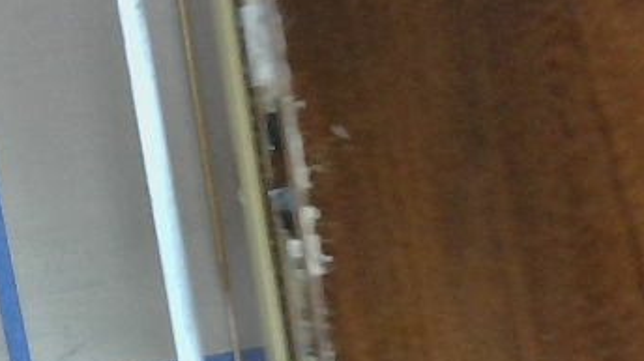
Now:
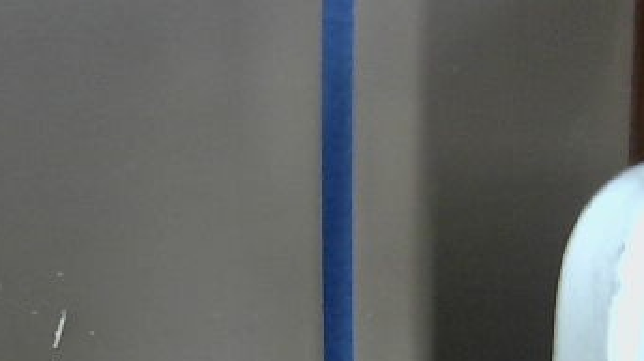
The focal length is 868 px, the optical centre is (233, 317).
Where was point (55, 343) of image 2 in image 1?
out of view
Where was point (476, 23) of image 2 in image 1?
out of view
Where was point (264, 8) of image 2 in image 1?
out of view
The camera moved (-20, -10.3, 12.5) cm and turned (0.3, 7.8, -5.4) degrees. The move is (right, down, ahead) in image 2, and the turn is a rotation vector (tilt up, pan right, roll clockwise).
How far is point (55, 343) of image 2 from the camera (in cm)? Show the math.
Same point in image 1: out of view, so can't triangulate
Depth ≈ 24.4 cm
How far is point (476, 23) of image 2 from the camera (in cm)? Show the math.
Same point in image 1: out of view, so can't triangulate
Depth ≈ 26.7 cm
